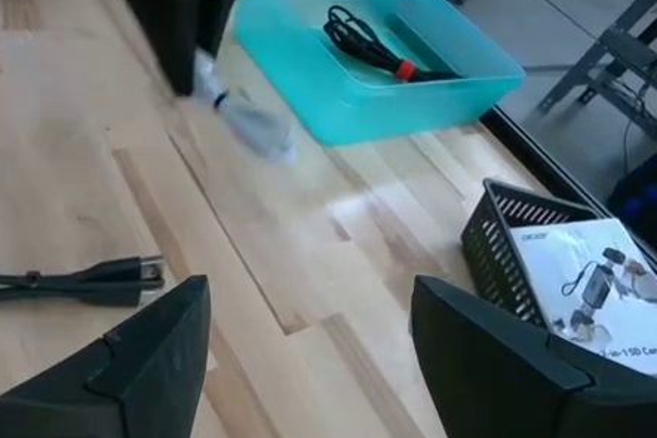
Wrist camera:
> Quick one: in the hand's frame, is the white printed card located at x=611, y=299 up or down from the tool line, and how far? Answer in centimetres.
10.0 down
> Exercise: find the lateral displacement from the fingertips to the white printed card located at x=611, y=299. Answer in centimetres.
20.7 to the right
